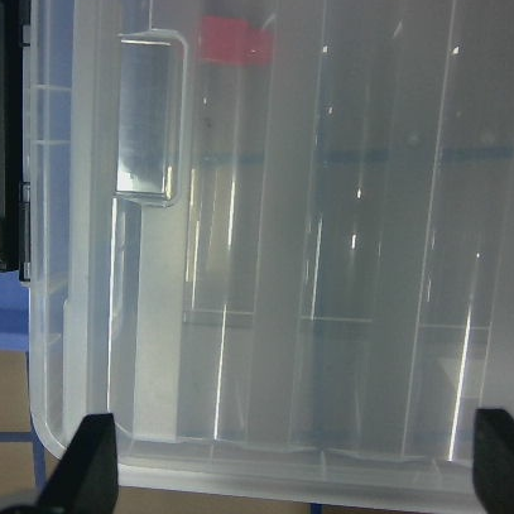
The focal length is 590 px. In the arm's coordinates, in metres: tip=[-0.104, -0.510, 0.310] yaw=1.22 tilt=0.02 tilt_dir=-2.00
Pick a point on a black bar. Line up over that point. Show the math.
Black bar: at (0, 110)
Where the gripper would land: (272, 242)
Gap right in the picture ≈ -0.143 m
Gap up in the picture ≈ 0.098 m
Picture right, in the arm's axes = (cos(yaw), sin(yaw)) = (cos(1.22), sin(1.22)) = (0.344, 0.939)
Picture up, in the arm's axes = (-sin(yaw), cos(yaw)) = (-0.939, 0.344)
Move = gap right × picture right + gap up × picture up = -0.143 × (0.344, 0.939) + 0.098 × (-0.939, 0.344) = (-0.141, -0.101) m
Target = tip + move = (-0.104, -0.510) + (-0.141, -0.101) = (-0.245, -0.611) m
Distance to move = √((-0.141)² + (-0.101)²) = 0.173 m
Lined up to begin with (within 0.02 m)? 0.173 ≥ 0.02, so no
